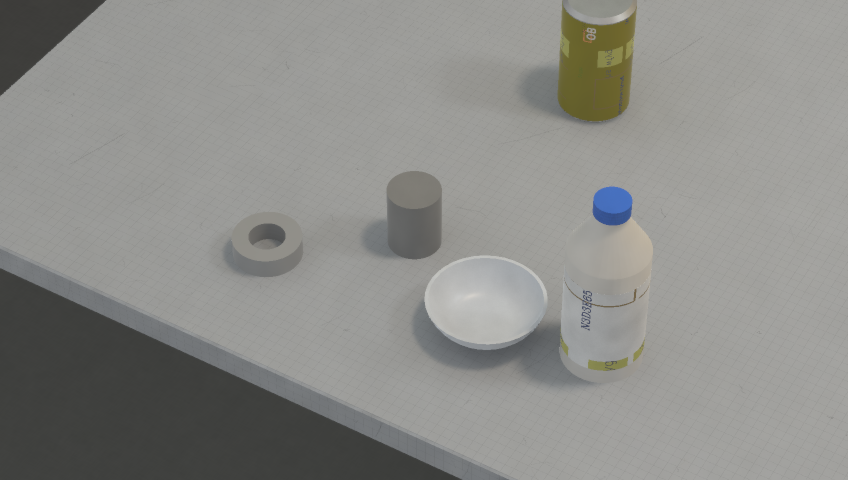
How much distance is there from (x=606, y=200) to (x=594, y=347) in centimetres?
13.5

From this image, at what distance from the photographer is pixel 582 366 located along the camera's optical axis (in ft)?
5.998

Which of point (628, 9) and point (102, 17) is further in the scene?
point (102, 17)

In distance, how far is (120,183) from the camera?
2006 millimetres

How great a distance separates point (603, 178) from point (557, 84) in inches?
5.22

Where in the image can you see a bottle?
(606,291)

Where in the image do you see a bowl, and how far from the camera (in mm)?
(486, 301), 1895 mm

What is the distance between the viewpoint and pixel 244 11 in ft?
7.143

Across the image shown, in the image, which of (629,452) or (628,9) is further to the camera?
(628,9)

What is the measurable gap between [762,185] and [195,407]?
1.174m

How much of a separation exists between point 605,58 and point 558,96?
0.083m

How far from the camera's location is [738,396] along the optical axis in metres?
1.824

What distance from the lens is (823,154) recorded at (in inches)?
79.90

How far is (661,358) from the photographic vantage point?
1854 mm

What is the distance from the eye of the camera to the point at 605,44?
1.992 metres

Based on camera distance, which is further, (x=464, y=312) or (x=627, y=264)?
(x=464, y=312)

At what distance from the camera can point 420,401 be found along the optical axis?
1.822 meters

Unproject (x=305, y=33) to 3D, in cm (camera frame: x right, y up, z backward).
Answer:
(-11.3, 19.7, -215.3)

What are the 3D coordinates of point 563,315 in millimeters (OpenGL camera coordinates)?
(112, -61, -1817)
